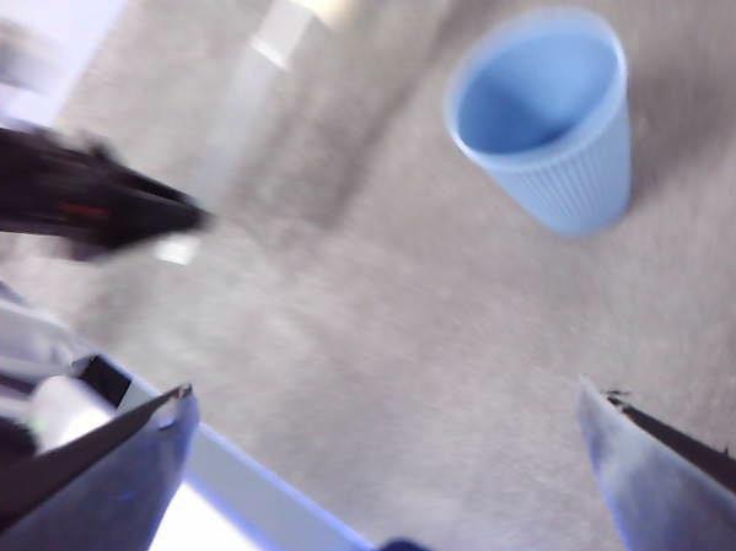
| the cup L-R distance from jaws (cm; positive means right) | 7.8 |
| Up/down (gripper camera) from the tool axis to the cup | up |
